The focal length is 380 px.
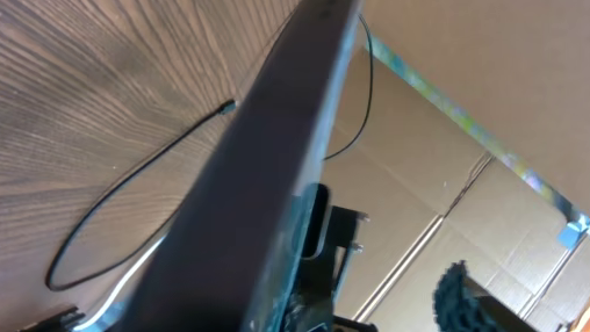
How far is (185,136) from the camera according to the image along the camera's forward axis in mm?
417

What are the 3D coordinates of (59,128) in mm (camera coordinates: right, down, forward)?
(-148, -24, 242)

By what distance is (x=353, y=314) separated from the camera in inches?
36.62

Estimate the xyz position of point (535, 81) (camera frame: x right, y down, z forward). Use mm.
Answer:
(429, -150, 645)

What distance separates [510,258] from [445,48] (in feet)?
1.84

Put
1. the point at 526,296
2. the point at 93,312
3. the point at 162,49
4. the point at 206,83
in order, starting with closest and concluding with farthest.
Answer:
the point at 162,49
the point at 206,83
the point at 93,312
the point at 526,296

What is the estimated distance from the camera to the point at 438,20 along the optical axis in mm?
700

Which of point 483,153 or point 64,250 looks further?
point 483,153

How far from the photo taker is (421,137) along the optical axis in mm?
963

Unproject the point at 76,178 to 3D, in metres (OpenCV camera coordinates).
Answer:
(-0.170, 0.009, 0.300)

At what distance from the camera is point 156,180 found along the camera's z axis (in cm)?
44.4

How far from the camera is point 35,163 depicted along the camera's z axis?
24.7cm

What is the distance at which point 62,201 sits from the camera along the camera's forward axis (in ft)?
1.01

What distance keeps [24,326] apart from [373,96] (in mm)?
827

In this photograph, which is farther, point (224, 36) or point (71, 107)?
point (224, 36)

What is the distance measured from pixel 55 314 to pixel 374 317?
2.274 feet

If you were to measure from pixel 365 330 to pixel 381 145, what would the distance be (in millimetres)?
799

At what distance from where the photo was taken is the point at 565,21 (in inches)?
20.16

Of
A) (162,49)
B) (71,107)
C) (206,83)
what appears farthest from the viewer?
(206,83)

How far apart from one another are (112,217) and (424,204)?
0.75 metres

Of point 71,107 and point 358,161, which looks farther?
point 358,161

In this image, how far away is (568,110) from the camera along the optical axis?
64.7 centimetres

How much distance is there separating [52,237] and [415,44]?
2.488 ft
